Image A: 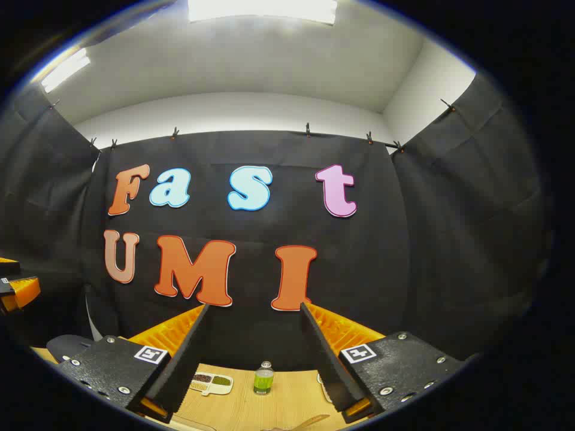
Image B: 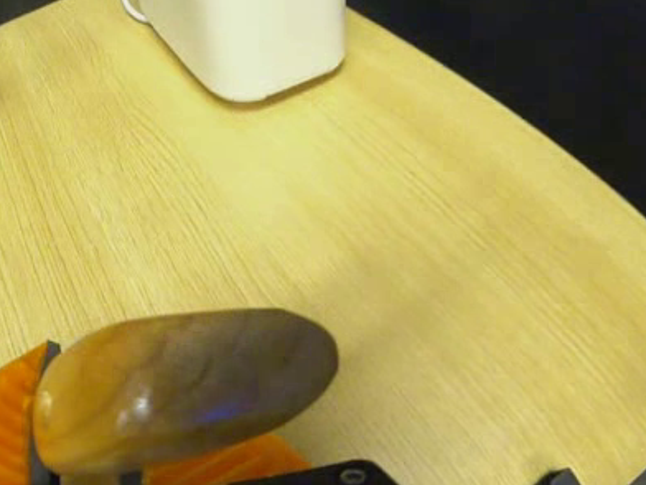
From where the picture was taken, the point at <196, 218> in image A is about 29.3 in away.
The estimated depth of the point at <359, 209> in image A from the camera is 33.3 in.
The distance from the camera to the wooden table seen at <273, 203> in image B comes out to 14.1 in.
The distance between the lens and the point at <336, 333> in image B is 12.0 in.
